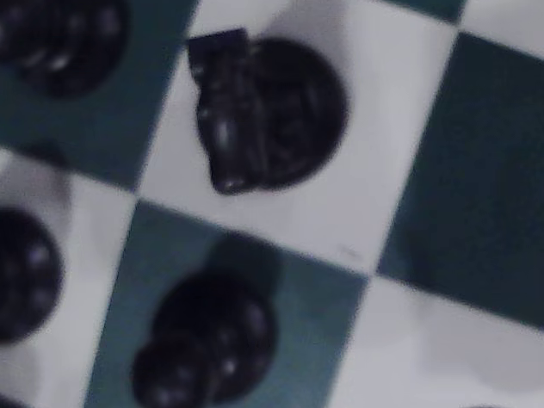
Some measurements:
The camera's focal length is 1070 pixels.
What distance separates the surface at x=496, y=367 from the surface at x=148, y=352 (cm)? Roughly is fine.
5 cm
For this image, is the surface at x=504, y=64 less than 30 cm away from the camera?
yes
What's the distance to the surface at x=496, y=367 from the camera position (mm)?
150 mm
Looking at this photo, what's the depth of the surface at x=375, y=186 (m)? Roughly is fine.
0.15 m
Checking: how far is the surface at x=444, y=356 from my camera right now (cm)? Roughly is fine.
15 cm
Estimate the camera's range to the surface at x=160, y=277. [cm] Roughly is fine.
16 cm
